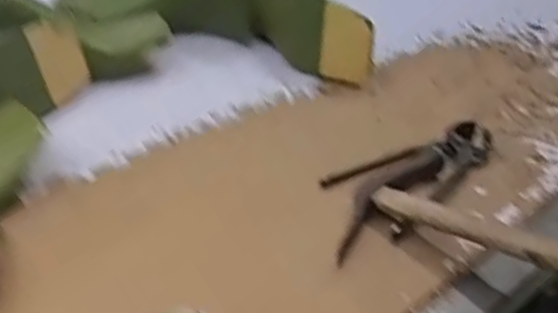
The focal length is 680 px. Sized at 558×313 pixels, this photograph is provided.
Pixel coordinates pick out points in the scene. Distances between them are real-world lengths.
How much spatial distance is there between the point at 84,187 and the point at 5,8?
17.7 cm

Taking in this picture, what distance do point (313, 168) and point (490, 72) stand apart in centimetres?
27.8

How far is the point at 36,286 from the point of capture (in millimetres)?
500

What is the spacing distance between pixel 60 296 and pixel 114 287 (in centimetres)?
3.8

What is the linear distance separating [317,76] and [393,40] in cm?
48.5

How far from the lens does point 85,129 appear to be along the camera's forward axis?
63.9cm

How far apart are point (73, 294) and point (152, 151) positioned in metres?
0.174

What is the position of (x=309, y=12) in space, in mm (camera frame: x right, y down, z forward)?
(32, -146, 710)

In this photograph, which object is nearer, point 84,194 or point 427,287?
point 427,287

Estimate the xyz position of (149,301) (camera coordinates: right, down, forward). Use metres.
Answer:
(-0.094, 0.106, 0.494)

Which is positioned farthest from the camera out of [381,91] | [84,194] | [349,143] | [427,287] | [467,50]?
[467,50]

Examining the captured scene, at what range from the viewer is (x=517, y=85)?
29.20 inches

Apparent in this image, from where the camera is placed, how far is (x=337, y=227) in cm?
54.5

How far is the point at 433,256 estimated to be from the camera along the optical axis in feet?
1.745

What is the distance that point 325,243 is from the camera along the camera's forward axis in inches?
21.15

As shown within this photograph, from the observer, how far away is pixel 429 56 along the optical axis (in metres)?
0.788

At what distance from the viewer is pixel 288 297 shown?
0.500 meters

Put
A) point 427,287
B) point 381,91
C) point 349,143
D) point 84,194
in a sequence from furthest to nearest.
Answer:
point 381,91, point 349,143, point 84,194, point 427,287

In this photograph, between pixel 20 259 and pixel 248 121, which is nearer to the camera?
pixel 20 259

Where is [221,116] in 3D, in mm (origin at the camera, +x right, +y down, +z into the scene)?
(-55, -38, 673)

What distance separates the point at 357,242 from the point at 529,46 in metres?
0.425

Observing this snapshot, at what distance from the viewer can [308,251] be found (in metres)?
0.535

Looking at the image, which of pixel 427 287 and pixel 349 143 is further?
pixel 349 143
